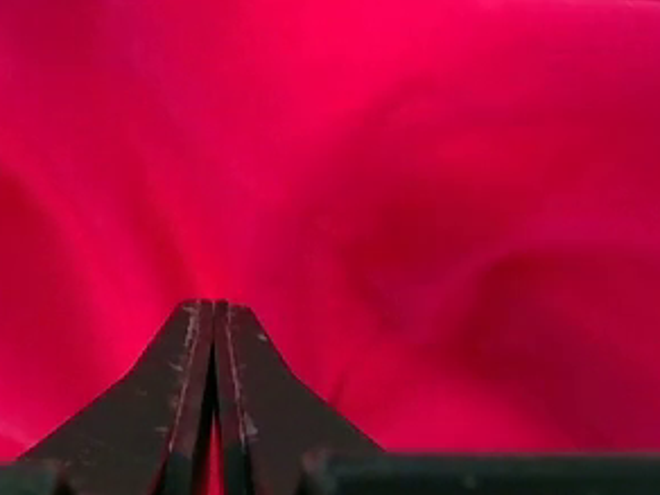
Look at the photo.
1. Which is closer to the camera if you compare the spot at pixel [231, 362] and the spot at pixel [308, 285]?
The spot at pixel [231, 362].
2. Could you estimate how far the spot at pixel [520, 346] is from the camera? Round it. Spell it out.
Eighteen centimetres.
3. Is the spot at pixel [163, 376] farther from the camera than the spot at pixel [634, 297], or is it the other way around?
The spot at pixel [634, 297].
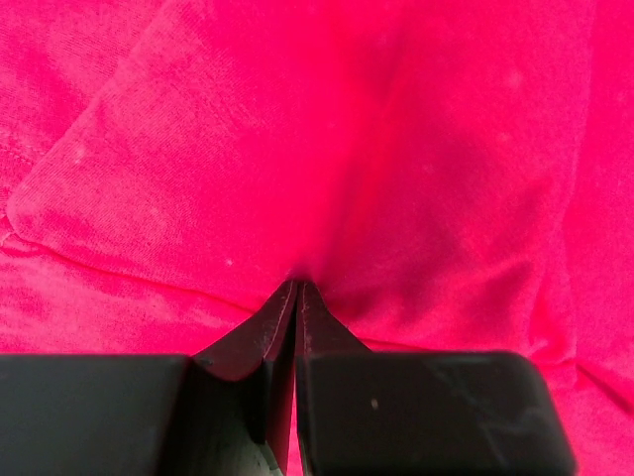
4. Which is closer to the camera if you compare the spot at pixel [429, 305] and the spot at pixel [97, 17]?
The spot at pixel [97, 17].
5. Could you estimate how far the spot at pixel [27, 53] is from the camera? Round it. Spell it out.
Eleven centimetres.
6. Is the spot at pixel [491, 86] farther from the camera than the spot at pixel [181, 267], or is it the other way around?
The spot at pixel [181, 267].
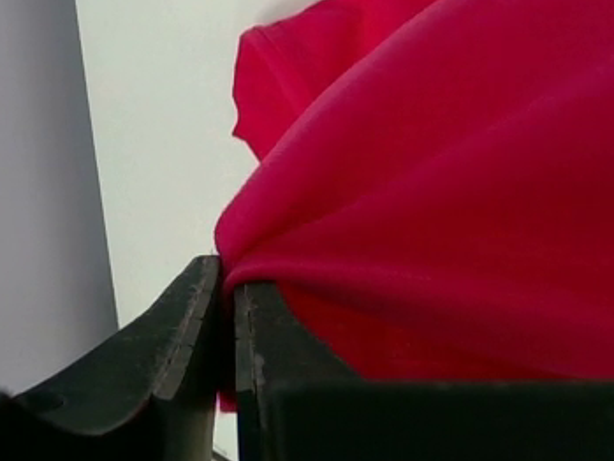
7. Which is closer to the camera if you compare the spot at pixel [194, 363] and the spot at pixel [104, 14]?
The spot at pixel [194, 363].
8. Could you estimate how far the spot at pixel [347, 446] is from the camera? Round it. Spell it out.
Three centimetres.
9. Is the spot at pixel [602, 23] farther from the camera than the spot at pixel [94, 51], or is it the other way around?
The spot at pixel [94, 51].
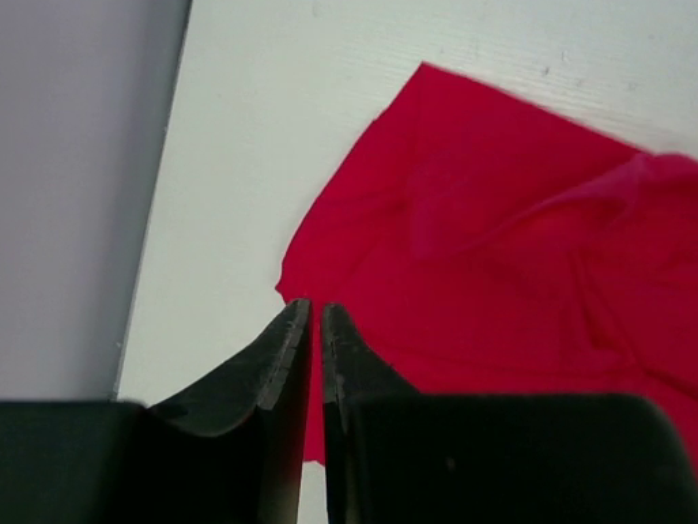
10. Which is closer to the camera if you compare the spot at pixel [693, 278] and the spot at pixel [207, 380]?
The spot at pixel [207, 380].
11. Could you estimate how far the spot at pixel [267, 85] is from the camera? Round it. Spell it out.
Thirty-nine centimetres.
